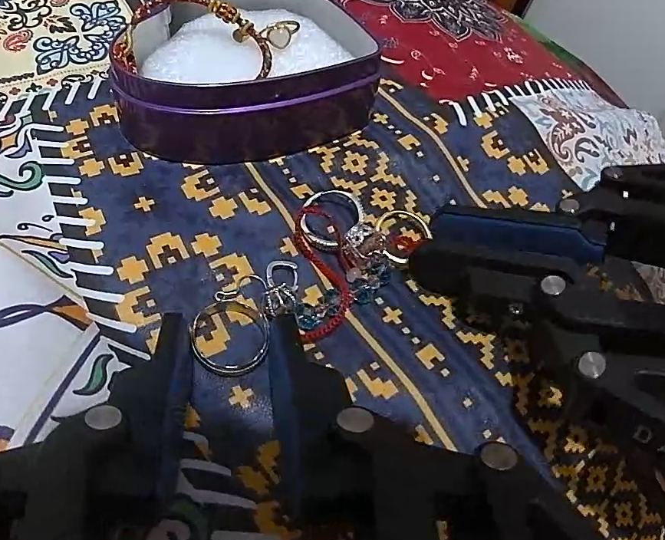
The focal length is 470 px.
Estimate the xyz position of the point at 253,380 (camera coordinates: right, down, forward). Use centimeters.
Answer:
(-2.0, 3.0, 12.4)

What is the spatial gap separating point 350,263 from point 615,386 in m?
0.090

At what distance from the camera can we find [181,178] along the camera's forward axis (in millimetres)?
156

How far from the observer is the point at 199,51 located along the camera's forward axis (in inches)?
6.50

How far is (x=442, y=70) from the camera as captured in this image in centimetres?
21.4

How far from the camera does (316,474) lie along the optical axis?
75 mm

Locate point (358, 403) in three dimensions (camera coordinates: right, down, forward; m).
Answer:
(0.008, 0.036, 0.125)

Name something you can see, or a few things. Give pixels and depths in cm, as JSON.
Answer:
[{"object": "heart-shaped tin", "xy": [247, 116], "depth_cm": 14.7}, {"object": "patterned cloth", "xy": [153, 208], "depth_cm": 14.6}]

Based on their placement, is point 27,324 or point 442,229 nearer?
point 27,324

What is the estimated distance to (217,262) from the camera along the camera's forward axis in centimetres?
14.1

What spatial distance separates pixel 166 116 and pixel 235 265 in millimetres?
55

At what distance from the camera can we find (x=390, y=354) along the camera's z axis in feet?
0.444

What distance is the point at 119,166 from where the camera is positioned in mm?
151

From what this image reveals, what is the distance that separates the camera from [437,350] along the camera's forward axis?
0.452 feet

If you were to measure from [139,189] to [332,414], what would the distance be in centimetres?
10.5

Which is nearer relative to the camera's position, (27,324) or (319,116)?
(27,324)

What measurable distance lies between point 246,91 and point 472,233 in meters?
0.086

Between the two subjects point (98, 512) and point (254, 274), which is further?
point (254, 274)
